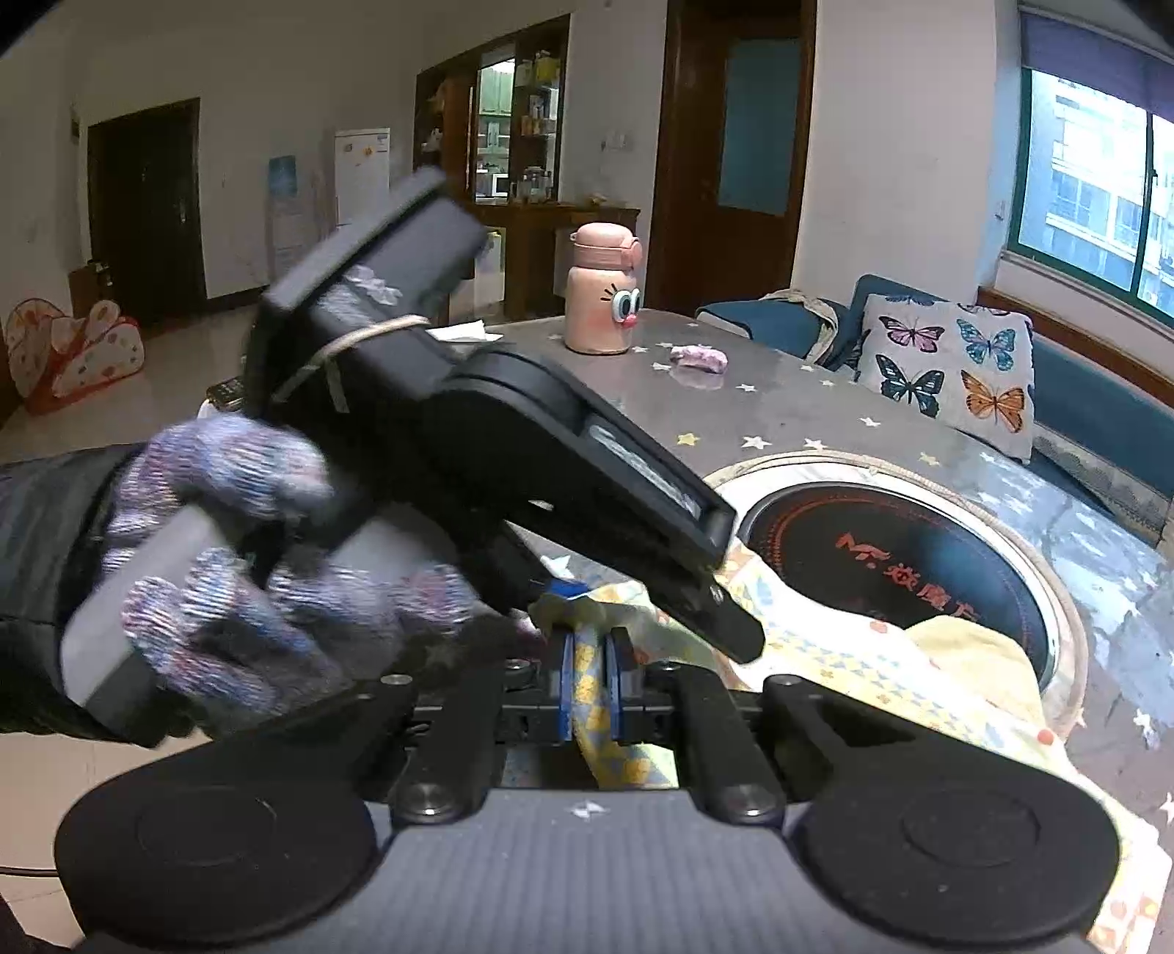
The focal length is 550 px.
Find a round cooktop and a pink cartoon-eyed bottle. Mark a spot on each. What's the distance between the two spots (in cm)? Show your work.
Round cooktop: pixel (903, 566), depth ≈ 32.2 cm
Pink cartoon-eyed bottle: pixel (602, 294), depth ≈ 57.7 cm
Offset across the image ≈ 34.0 cm
Depth offset = 57.7 − 32.2 = 25.5 cm
Total distance = √(offset across the image² + depth offset²) = √(34.0² + 25.5²) = 42.5 cm
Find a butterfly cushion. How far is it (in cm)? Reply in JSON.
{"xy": [947, 360], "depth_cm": 133.1}
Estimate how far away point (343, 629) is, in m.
0.122
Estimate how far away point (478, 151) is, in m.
3.917
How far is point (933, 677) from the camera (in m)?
0.210
